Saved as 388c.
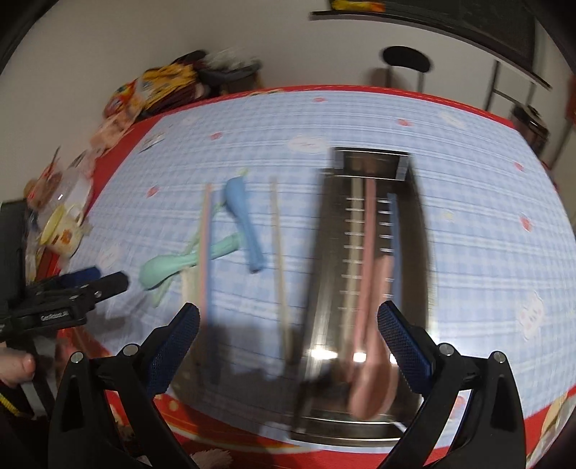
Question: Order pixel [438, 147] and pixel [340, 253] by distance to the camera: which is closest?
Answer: pixel [340, 253]

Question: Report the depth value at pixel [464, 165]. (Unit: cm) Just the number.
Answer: 24.9

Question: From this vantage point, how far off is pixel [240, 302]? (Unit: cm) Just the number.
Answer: 21.2

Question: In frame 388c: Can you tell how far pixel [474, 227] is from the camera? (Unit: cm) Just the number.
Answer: 19.9

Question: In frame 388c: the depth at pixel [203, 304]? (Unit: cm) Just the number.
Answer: 21.1

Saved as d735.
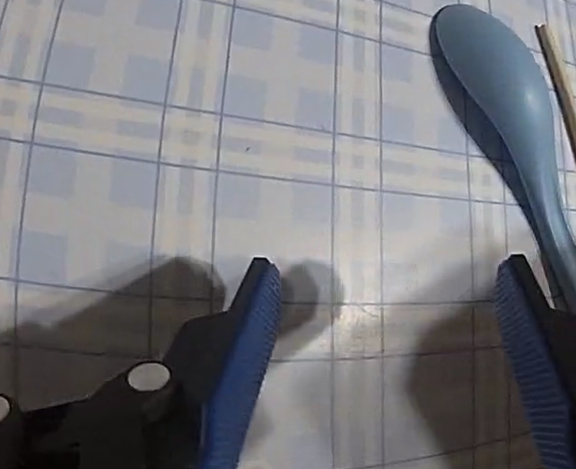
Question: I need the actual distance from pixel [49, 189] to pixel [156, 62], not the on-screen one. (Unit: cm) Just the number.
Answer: 4.6

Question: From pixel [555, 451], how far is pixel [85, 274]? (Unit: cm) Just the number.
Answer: 11.2

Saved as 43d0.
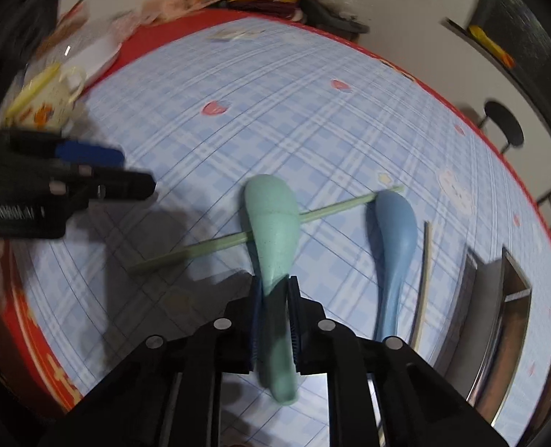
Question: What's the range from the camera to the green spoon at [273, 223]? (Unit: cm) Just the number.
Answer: 13.6

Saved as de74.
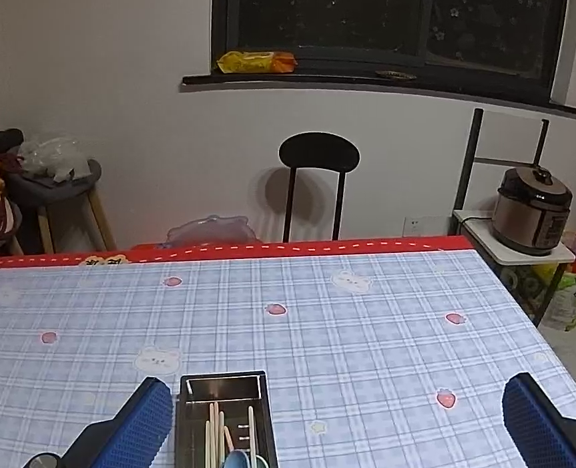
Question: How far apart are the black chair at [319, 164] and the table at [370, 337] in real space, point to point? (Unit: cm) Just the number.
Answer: 79.9

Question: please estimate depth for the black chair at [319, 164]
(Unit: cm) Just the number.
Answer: 126.3

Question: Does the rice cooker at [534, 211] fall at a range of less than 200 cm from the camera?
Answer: yes

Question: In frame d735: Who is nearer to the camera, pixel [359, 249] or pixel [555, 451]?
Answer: pixel [555, 451]

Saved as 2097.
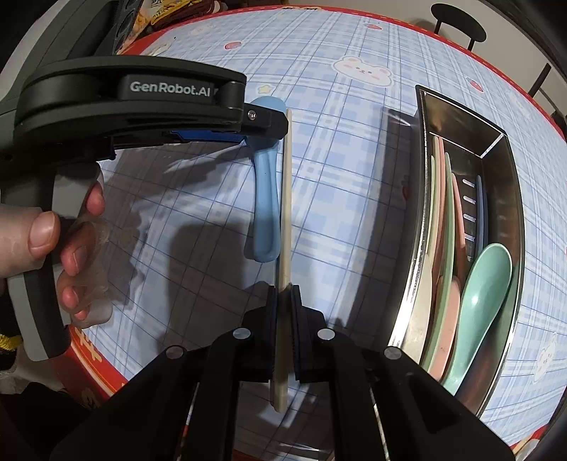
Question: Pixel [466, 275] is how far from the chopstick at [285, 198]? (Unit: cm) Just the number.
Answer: 13.8

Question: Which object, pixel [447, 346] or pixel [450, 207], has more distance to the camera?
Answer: pixel [450, 207]

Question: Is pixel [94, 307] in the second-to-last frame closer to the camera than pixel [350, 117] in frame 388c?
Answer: no

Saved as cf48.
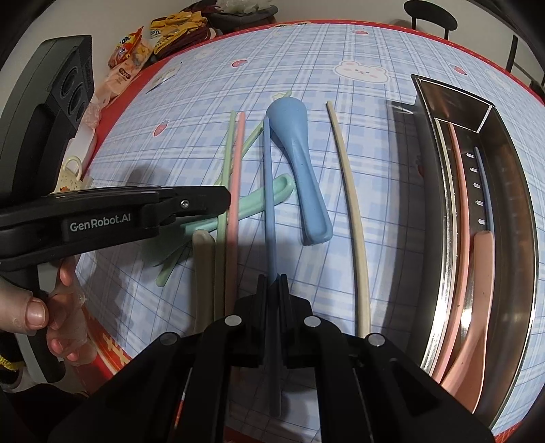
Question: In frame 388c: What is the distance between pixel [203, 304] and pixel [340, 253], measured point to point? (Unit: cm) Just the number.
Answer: 15.1

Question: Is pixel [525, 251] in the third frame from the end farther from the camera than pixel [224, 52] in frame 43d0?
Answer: yes

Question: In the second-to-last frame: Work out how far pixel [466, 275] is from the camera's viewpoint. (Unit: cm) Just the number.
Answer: 10.7

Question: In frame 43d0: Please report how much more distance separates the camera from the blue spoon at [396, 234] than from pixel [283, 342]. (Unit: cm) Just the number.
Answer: 2.8

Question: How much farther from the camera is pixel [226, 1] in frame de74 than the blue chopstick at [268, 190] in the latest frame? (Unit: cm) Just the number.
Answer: 108.1

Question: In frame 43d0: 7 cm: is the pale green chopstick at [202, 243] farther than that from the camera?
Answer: yes

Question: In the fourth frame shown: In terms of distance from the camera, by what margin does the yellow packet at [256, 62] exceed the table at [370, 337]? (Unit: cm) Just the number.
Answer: 70.3

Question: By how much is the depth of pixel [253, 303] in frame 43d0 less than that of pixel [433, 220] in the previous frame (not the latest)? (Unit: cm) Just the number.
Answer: 3.2

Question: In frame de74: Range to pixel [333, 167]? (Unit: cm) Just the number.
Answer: 125.3

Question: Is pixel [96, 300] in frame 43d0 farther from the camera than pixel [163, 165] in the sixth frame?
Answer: no

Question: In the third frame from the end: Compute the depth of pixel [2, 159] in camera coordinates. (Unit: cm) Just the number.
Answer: 102.4

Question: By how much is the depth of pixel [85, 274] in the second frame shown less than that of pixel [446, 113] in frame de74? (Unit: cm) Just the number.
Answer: 126.5

